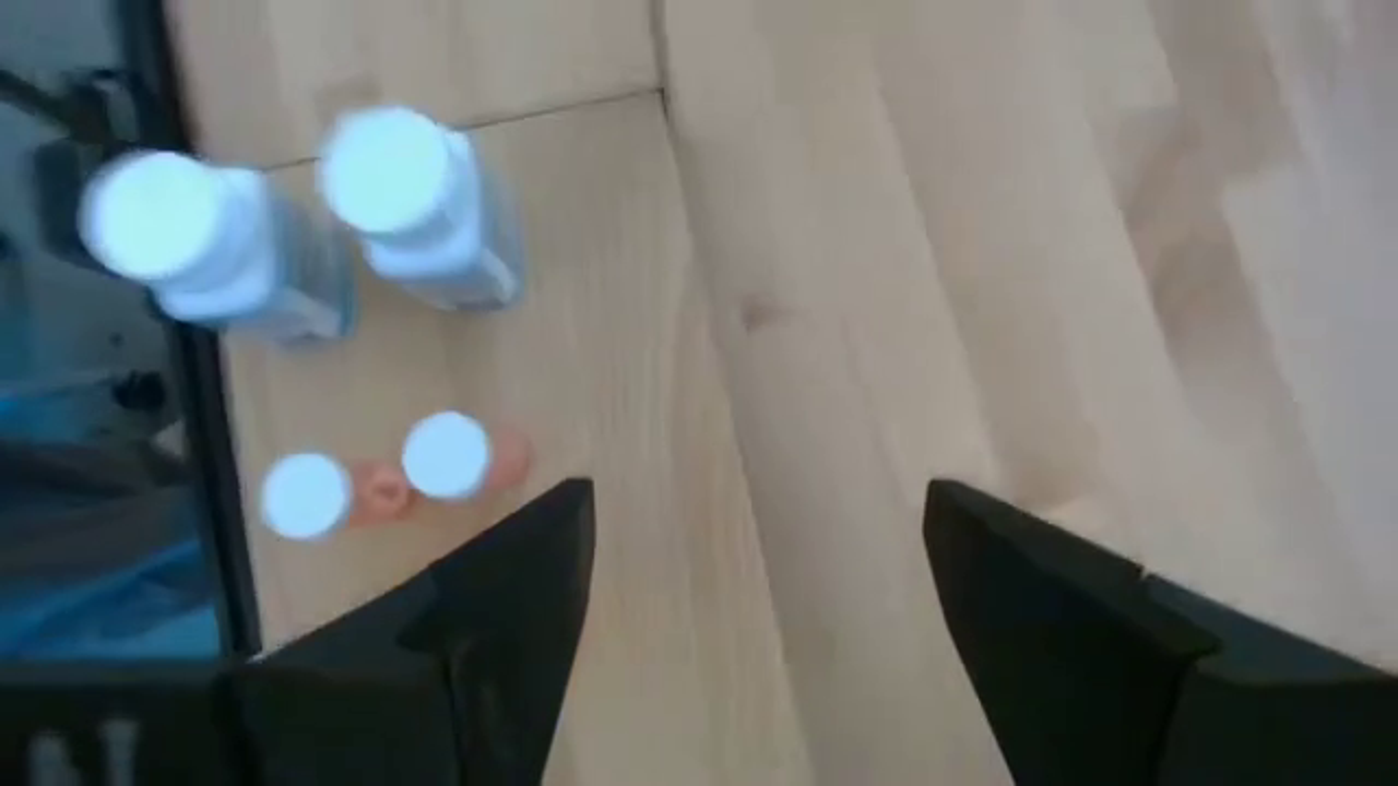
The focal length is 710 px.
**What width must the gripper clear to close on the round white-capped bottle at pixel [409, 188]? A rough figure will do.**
Roughly 2in

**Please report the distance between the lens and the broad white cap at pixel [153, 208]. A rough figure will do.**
Roughly 8in

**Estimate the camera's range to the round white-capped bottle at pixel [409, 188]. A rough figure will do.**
Roughly 8in

